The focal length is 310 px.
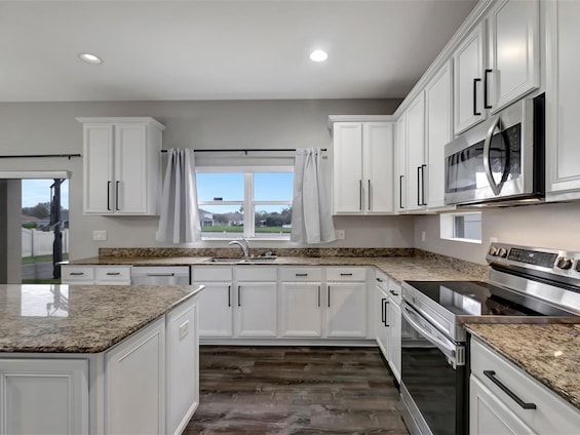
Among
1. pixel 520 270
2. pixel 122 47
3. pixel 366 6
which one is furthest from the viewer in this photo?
pixel 122 47

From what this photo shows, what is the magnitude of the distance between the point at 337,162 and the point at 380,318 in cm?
161

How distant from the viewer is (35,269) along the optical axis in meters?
4.06

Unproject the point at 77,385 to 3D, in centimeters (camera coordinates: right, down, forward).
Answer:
(-73, 58, 110)

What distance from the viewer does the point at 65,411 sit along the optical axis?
110cm

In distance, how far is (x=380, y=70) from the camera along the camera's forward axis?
2883 millimetres

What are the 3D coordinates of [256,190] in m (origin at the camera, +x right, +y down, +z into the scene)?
(-0.40, -0.33, 3.80)

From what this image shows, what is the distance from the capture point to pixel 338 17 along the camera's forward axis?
7.10 ft

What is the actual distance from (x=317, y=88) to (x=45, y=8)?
7.43ft

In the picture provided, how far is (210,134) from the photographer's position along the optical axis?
373 cm

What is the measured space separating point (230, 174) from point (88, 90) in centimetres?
177

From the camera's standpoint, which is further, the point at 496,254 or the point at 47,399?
the point at 496,254

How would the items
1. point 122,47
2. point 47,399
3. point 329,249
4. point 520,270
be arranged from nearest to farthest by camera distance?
point 47,399, point 520,270, point 122,47, point 329,249

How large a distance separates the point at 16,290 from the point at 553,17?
2.94 meters

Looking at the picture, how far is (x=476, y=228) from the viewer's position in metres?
2.44

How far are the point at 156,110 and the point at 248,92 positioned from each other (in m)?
1.18

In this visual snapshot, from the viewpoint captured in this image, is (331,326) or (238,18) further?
(331,326)

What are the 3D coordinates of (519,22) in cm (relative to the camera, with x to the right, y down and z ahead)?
(99, -84, 129)

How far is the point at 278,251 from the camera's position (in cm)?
365

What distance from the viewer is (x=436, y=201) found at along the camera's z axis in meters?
2.21

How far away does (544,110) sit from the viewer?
46.2 inches

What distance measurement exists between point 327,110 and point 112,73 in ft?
7.34

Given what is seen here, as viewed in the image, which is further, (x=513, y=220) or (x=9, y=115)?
(x=9, y=115)
